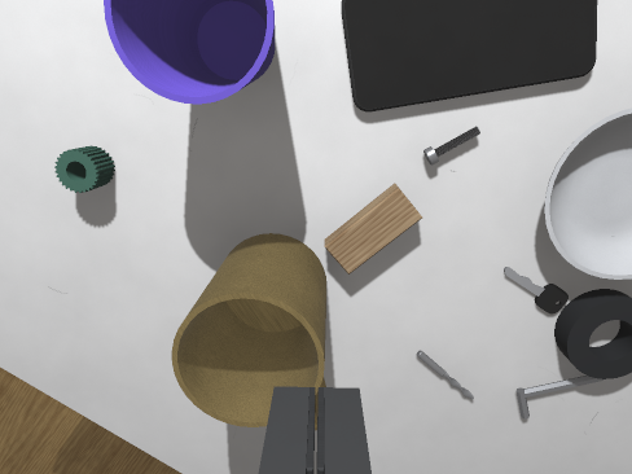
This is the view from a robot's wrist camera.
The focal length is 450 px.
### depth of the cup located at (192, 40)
roughly 27.3 cm

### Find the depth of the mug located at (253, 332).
roughly 32.9 cm

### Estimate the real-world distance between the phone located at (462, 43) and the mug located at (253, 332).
roughly 23.6 cm

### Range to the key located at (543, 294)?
roughly 32.0 cm

